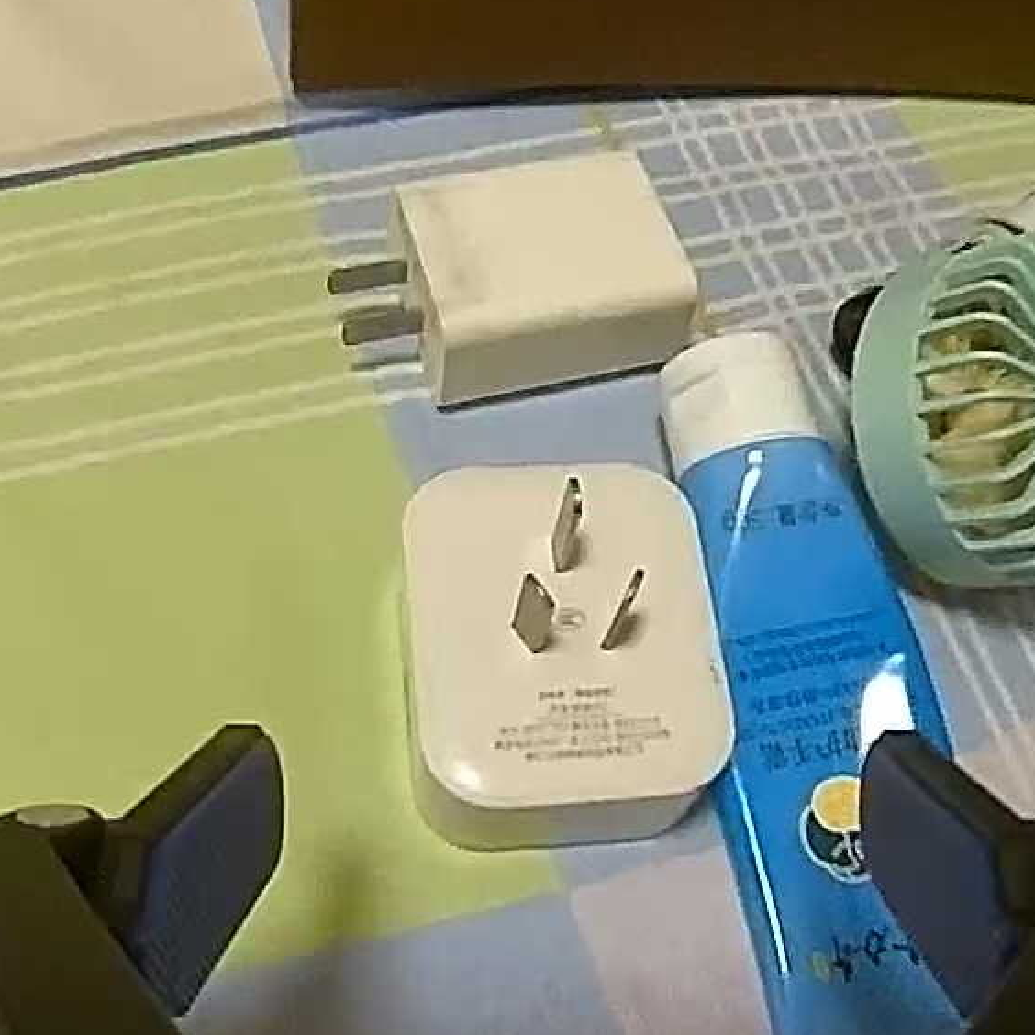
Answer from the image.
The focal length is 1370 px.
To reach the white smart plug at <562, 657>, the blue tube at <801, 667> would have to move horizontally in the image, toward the left.
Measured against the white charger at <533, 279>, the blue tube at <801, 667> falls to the right in the image.
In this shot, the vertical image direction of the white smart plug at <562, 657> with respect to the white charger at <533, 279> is down.
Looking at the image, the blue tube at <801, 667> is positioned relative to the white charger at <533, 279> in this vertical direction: down.
